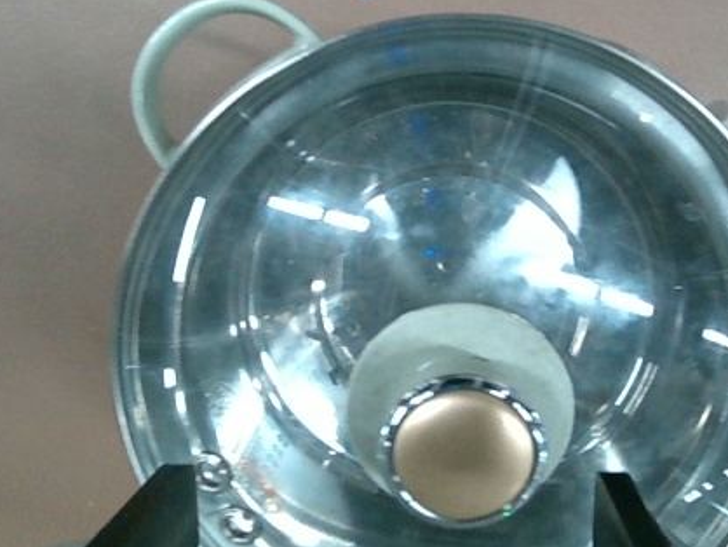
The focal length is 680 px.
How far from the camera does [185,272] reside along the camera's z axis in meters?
0.246

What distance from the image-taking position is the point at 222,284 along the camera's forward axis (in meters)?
0.263

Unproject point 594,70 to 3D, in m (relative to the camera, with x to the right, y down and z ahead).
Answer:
(0.074, -0.065, 0.208)

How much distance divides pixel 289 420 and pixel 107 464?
15.8 centimetres

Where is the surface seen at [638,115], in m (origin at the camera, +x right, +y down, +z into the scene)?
(0.091, -0.052, 0.213)

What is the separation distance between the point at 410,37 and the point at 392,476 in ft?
0.431

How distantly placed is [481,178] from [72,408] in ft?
0.866

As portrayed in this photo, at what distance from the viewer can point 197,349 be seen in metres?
0.261

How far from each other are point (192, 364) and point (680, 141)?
190mm

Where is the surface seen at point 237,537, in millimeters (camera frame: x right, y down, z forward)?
(-46, 98, 259)

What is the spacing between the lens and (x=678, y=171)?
21.9cm

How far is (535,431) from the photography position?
0.173 meters

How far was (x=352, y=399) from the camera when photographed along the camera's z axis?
0.199m

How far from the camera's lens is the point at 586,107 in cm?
22.2

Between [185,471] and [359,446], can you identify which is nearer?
[185,471]

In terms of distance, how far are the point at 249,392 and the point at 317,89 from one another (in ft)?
0.430

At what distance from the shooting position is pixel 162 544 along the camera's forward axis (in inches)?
5.44

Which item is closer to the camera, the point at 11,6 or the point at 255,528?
the point at 255,528

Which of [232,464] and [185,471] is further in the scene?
[232,464]

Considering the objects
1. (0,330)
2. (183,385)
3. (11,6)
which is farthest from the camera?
(0,330)

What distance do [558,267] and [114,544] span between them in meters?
0.252

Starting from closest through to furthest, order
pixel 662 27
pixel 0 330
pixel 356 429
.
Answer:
pixel 356 429 < pixel 662 27 < pixel 0 330

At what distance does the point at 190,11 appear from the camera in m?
0.227
